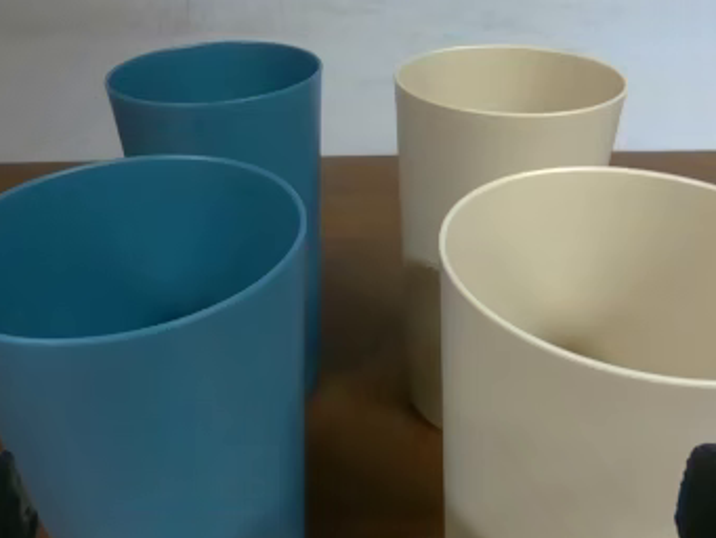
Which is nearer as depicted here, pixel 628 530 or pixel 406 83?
pixel 628 530

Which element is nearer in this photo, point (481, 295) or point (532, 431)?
point (532, 431)

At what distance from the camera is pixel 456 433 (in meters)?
0.165

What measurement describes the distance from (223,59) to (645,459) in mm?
259

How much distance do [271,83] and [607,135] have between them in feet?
0.494

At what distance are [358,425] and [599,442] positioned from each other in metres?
0.224

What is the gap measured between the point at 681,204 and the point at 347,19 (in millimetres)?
434

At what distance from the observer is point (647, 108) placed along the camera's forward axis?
0.598m

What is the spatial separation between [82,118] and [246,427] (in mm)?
535

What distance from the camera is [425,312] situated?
0.304 meters

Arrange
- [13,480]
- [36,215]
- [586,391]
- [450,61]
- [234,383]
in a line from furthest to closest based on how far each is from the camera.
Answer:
[450,61] > [36,215] > [234,383] > [586,391] > [13,480]

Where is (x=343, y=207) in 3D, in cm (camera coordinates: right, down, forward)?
(-1.2, -4.9, 53.8)

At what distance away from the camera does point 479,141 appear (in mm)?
232

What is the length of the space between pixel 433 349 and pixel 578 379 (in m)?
0.197

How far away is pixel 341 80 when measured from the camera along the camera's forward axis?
0.590m

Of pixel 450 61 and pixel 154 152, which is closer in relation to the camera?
pixel 154 152

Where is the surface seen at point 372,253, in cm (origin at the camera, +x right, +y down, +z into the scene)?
(1.0, -1.1, 48.0)

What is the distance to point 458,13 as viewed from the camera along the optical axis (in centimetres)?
55.7

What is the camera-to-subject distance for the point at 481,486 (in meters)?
0.160

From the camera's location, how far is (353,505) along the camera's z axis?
0.982 feet

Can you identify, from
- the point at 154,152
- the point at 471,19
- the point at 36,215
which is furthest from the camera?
the point at 471,19

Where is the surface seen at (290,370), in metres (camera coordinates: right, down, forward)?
(-0.017, 0.025, 0.169)

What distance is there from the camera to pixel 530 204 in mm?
189
